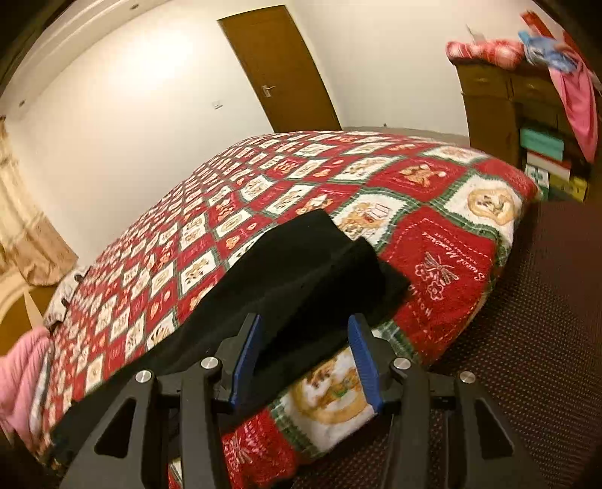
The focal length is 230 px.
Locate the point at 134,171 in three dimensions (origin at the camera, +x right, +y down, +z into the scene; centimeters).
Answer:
(-172.3, -88.8, 178.3)

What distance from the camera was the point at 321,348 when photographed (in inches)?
5.30

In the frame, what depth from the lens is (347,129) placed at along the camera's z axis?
2688 mm

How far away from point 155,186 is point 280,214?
7.618 feet

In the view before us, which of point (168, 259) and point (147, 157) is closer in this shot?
point (168, 259)

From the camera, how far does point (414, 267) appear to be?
0.144m

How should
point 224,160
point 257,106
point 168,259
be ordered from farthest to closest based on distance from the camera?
1. point 257,106
2. point 224,160
3. point 168,259

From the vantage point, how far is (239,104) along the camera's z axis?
2.033 meters

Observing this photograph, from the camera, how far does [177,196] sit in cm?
101.8

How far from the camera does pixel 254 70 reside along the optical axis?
6.230ft

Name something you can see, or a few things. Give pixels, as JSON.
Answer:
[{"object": "brown wooden dresser", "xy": [489, 105]}]

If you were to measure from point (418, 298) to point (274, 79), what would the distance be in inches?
112.48

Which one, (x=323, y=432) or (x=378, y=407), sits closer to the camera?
(x=378, y=407)

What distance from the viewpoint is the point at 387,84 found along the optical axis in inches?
65.93

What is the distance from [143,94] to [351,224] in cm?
262.6

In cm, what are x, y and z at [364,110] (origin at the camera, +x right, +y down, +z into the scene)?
(71.4, -171.2, 222.7)

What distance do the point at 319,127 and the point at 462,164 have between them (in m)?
2.875

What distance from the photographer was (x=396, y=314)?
0.128 meters
